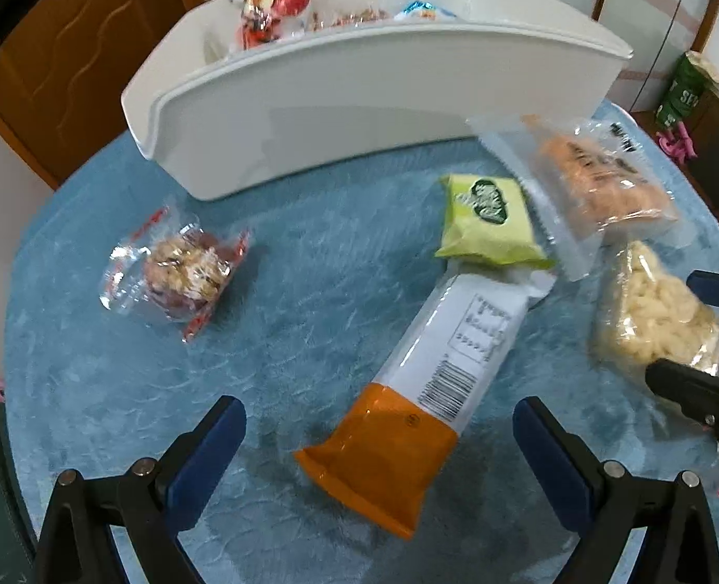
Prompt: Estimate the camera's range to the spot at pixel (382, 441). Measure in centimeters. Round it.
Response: 10 centimeters.

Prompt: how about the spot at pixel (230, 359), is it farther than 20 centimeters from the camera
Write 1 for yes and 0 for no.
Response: 0

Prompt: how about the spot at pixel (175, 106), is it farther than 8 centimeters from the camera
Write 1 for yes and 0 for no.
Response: 1

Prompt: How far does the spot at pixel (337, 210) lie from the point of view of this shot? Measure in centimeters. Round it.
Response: 17 centimeters.

